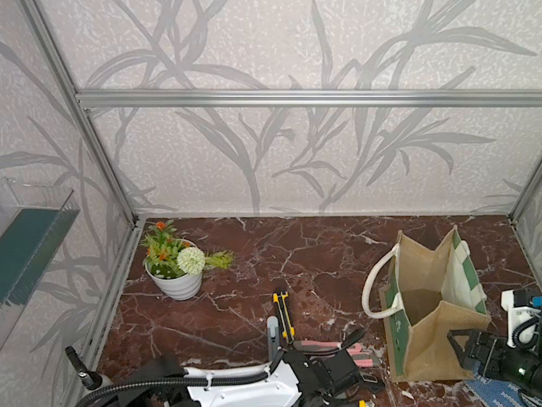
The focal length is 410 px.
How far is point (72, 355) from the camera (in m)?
0.763
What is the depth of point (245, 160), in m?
1.124
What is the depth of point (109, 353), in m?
0.964
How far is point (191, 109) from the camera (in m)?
1.000
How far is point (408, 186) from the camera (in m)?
1.198
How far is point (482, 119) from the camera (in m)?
1.037
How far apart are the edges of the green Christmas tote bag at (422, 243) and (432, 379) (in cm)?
30.1
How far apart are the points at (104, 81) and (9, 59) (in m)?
0.199
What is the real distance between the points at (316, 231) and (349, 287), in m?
0.217
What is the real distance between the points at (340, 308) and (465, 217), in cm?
51.7
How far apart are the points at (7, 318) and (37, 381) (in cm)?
31.2
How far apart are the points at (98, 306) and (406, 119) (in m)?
0.948
